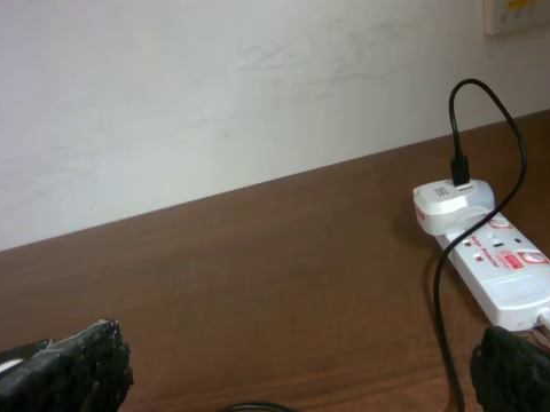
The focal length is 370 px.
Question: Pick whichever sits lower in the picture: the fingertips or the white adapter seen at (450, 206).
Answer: the fingertips

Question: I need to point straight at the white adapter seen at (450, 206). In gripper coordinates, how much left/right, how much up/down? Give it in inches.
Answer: right: 5.3 in / down: 2.9 in

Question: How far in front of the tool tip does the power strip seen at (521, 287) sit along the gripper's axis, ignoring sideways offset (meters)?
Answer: 0.156 m

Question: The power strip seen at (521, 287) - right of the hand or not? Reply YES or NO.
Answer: YES

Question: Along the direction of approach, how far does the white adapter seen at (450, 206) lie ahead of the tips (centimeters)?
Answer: 24.3 cm

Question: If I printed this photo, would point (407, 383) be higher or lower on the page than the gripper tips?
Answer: lower

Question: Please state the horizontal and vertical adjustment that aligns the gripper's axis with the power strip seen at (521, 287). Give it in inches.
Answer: right: 6.4 in / down: 4.0 in

